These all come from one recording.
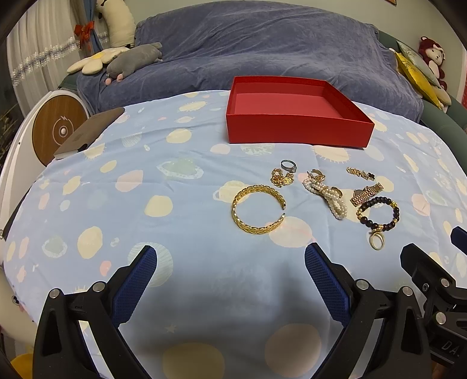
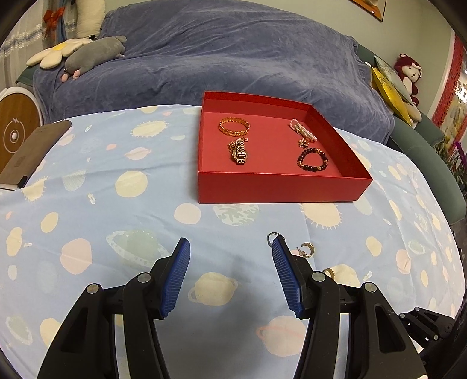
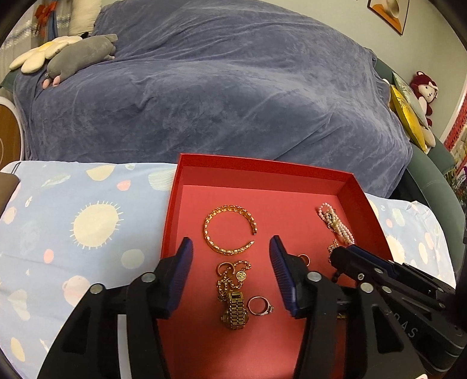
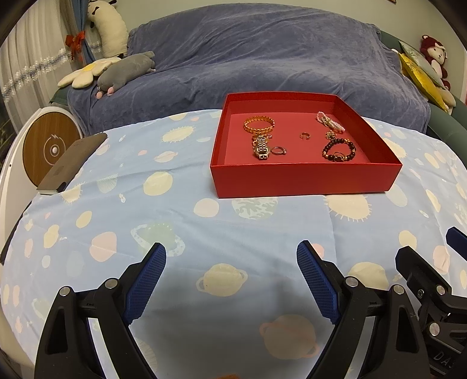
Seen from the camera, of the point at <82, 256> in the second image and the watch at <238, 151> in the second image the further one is the watch at <238, 151> in the second image.
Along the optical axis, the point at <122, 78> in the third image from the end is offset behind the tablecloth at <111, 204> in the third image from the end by 42.5 cm.
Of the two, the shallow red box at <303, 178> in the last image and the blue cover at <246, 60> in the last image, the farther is the blue cover.
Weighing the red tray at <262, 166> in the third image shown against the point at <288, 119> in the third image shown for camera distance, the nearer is the red tray at <262, 166> in the third image shown.
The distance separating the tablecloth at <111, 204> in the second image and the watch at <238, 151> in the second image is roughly 18.3 cm.
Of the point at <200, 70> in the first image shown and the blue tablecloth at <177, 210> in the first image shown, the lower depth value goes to the blue tablecloth at <177, 210> in the first image shown.
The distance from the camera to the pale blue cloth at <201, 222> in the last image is 19.6 cm.
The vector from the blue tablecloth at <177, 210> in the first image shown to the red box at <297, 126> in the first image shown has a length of 19.7 cm.
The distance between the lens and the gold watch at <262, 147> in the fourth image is 25.3 cm.
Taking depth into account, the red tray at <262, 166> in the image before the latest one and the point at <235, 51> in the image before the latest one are 83.7 cm apart.
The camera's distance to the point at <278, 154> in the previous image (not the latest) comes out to 66.6 cm.
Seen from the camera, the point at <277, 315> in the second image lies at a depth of 13.6 cm.
